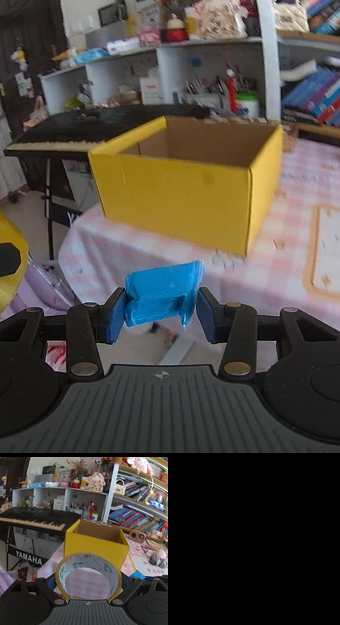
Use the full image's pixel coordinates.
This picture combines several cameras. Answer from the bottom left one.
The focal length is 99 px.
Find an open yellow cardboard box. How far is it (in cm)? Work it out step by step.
Location: (96, 543)
Edges: (64, 534), (128, 551)
Size in the image = √((128 - 64)² + (551 - 534)²) = 66 px
Physical size ≈ 24.0 cm
Depth = focal length · physical size / size in the image = 99 · 24.0 / 66 = 36.0 cm
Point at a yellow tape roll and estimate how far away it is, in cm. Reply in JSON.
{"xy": [88, 563], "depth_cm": 15.4}
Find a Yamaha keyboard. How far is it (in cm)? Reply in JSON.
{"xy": [30, 521], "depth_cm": 68.2}
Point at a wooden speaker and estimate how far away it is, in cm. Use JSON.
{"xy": [137, 536], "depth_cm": 72.0}
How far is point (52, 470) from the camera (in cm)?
85.8
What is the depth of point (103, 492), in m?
0.783
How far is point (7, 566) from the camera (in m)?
0.983
